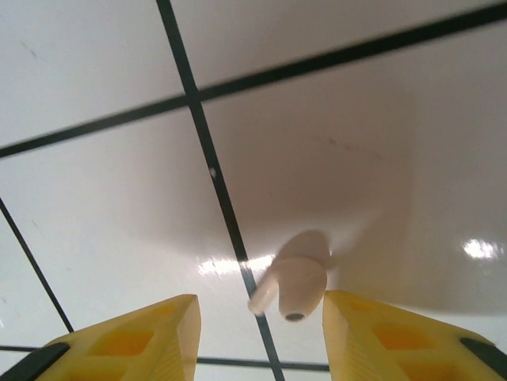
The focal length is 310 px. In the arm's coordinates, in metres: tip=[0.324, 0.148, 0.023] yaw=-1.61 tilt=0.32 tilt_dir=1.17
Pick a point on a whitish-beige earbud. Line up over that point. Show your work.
Whitish-beige earbud: at (299, 278)
Spot straight below the gripper: (269, 287)
Offset right in the image ≈ 0.010 m
Offset up in the image ≈ 0.007 m
Image right, in the arm's axes = (cos(yaw), sin(yaw)) = (cos(-1.61), sin(-1.61)) = (-0.039, -0.999)
Image up, in the arm's axes = (-sin(yaw), cos(yaw)) = (0.999, -0.039)
Move = offset right · image right + offset up · image up = 0.010 · (-0.039, -0.999) + 0.007 · (0.999, -0.039) = (0.007, -0.010) m
Target = tip + move = (0.324, 0.148) + (0.007, -0.010) = (0.331, 0.138) m
Length of the move = √(0.007² + (-0.010)²) = 0.012 m
Lined up already (within 0.02 m)? 0.012 < 0.02, so yes
